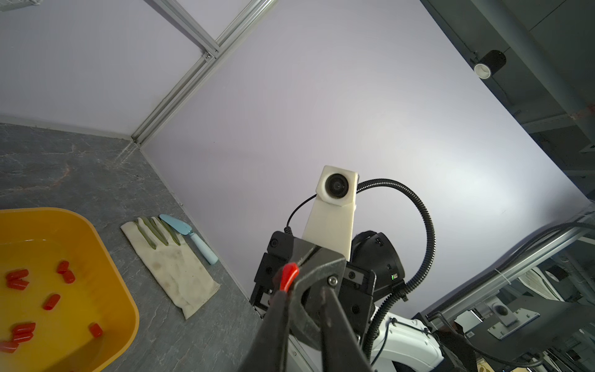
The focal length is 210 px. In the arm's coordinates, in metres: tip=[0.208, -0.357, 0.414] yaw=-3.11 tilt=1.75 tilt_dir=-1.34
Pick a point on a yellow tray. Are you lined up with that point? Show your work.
Yellow tray: pixel (100, 291)
Spot straight below the gripper: below the picture
Offset right in the picture ~ -0.101 m
Offset up in the picture ~ 0.223 m
Picture right, in the arm's axes = (cos(yaw), sin(yaw)) = (cos(-3.11), sin(-3.11)) = (-1.000, -0.032)
Picture up, in the arm's axes = (-sin(yaw), cos(yaw)) = (0.032, -1.000)
Move = offset right * picture right + offset up * picture up = -0.101 * (-1.000, -0.032) + 0.223 * (0.032, -1.000) = (0.108, -0.220) m
Goal = tip + move = (0.208, -0.357) + (0.108, -0.220) = (0.316, -0.577) m
Distance to move = sqrt(0.108**2 + (-0.220)**2) = 0.245 m
Lined up (within 0.02 m)? 0.245 >= 0.02, so no
